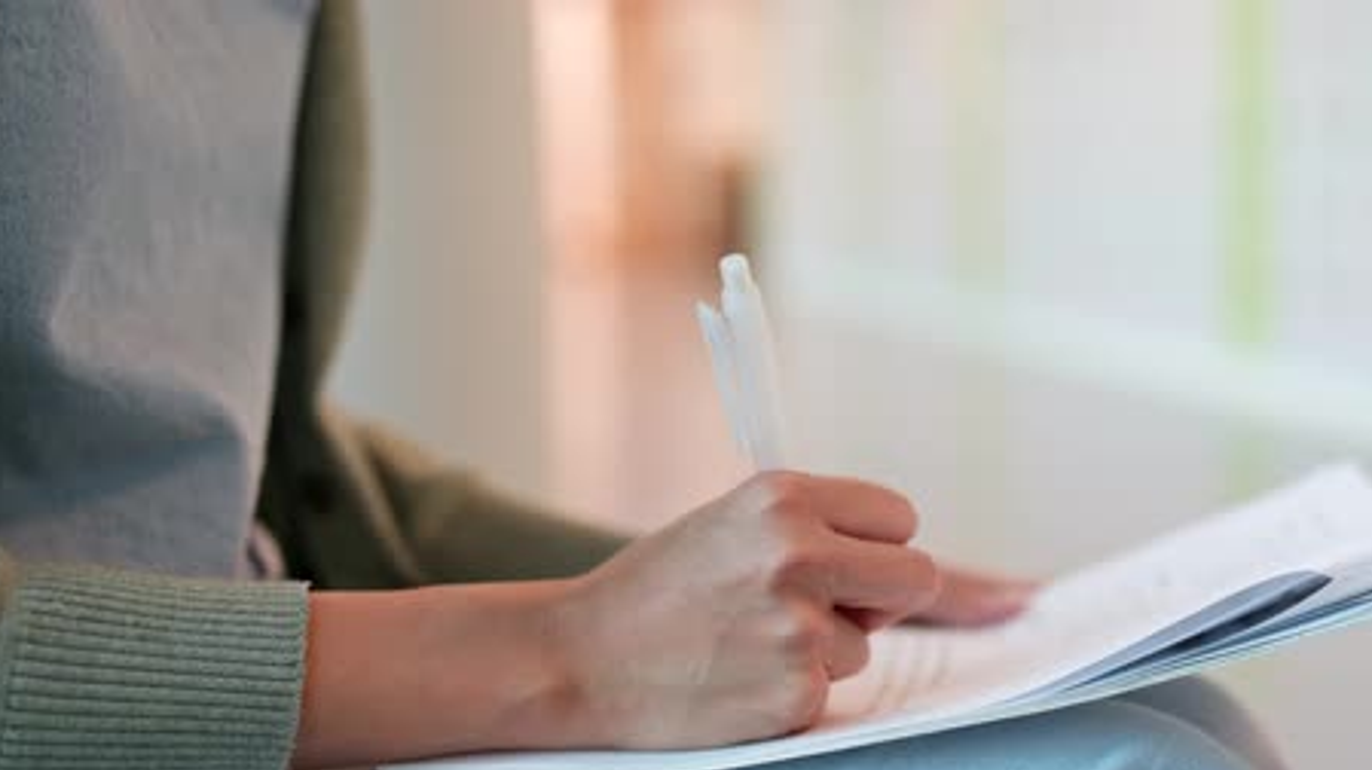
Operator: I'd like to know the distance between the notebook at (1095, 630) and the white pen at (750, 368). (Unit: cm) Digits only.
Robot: 16.1
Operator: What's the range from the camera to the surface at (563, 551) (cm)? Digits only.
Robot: 121.7
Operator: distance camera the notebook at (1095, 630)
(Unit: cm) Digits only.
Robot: 103.4
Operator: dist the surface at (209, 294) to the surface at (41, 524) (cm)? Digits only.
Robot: 11.6
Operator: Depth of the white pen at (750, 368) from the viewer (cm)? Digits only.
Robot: 94.1
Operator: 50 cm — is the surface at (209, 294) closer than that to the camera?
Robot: no
